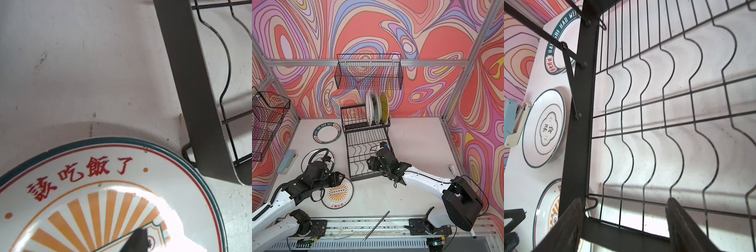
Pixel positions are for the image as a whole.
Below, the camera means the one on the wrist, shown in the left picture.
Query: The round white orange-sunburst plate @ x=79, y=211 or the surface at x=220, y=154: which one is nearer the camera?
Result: surface at x=220, y=154
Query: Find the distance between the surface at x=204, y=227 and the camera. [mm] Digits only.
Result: 197
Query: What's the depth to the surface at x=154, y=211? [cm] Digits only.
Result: 19.8
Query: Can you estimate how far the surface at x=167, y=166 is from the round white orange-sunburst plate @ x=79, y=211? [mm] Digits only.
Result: 64
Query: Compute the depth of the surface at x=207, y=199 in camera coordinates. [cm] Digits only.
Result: 19.2
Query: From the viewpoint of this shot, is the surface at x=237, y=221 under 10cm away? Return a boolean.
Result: False
